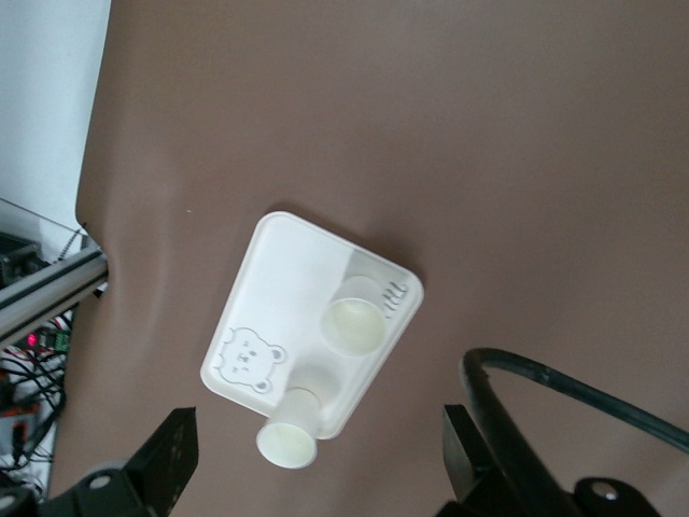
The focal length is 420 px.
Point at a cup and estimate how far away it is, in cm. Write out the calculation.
Pixel: (352, 322)
Endpoints: (353, 277), (353, 355)
Size in the image = 355 - 277 = 78 px
Real size: about 9.3 cm
Distance = focal length * real size / size in the image = 420 * 9.3 / 78 = 50.1 cm
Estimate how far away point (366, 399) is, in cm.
59.8
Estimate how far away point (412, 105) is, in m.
0.439
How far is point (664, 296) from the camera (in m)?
0.482
